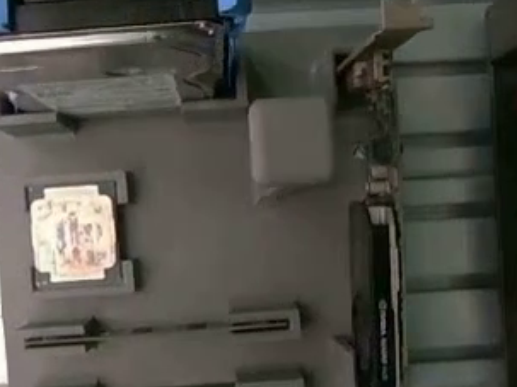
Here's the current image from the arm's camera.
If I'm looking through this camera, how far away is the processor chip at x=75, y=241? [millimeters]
348 mm
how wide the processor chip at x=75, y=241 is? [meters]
0.043 m
